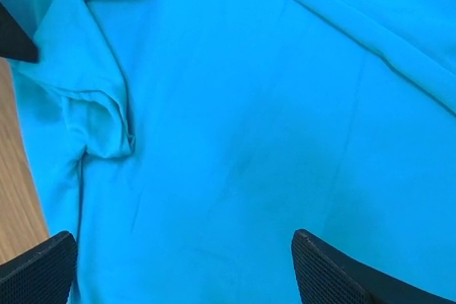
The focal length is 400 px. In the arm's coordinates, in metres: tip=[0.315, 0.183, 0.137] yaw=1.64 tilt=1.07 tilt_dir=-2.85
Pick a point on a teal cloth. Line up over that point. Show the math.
Teal cloth: pixel (227, 96)
Going straight down, the gripper lands at: (258, 243)
Gap right in the picture ≈ -0.017 m
Gap up in the picture ≈ 0.101 m
Picture right, in the arm's axes = (cos(yaw), sin(yaw)) = (cos(1.64), sin(1.64)) = (-0.069, 0.998)
Picture up, in the arm's axes = (-sin(yaw), cos(yaw)) = (-0.998, -0.069)
Move = gap right × picture right + gap up × picture up = -0.017 × (-0.069, 0.998) + 0.101 × (-0.998, -0.069) = (-0.100, -0.024) m
Goal = tip + move = (0.315, 0.183) + (-0.100, -0.024) = (0.215, 0.159) m
Distance to move = √((-0.100)² + (-0.024)²) = 0.103 m
Lined up before moving (within 0.02 m)? 0.103 ≥ 0.02, so no
